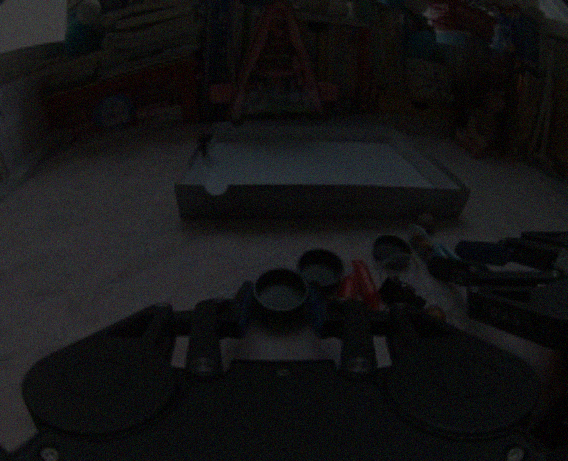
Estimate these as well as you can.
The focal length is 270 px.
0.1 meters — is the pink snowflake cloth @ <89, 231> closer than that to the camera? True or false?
False.
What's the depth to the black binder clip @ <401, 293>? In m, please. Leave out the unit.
0.165
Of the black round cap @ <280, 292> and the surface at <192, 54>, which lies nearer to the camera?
black round cap @ <280, 292>
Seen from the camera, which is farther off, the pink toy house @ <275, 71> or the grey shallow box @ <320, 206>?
pink toy house
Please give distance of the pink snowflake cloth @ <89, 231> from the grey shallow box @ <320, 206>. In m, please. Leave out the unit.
0.229
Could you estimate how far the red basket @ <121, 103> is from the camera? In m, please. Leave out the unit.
0.434
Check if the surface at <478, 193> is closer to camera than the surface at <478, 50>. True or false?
True.
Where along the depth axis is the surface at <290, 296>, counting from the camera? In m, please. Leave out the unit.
0.159
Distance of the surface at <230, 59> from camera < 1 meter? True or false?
True.
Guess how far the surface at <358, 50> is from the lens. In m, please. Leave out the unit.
0.487
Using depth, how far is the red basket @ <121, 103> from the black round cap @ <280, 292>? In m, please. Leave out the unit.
0.520
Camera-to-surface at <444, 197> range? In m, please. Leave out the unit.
0.240
